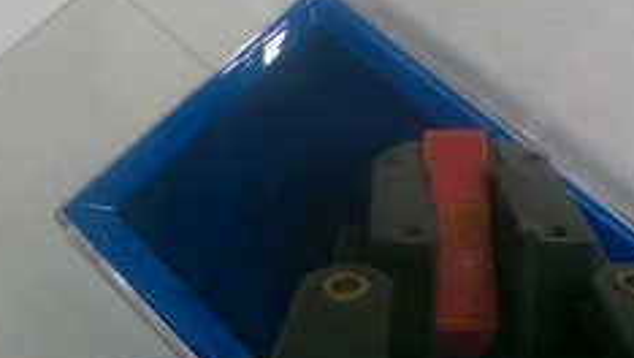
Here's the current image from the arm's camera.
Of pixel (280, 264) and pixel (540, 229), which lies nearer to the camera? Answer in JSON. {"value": "pixel (540, 229)"}
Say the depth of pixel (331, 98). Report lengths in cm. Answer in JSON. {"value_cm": 14.3}
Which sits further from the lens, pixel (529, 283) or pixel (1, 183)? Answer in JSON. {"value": "pixel (1, 183)"}
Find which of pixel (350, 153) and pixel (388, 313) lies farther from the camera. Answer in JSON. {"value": "pixel (350, 153)"}
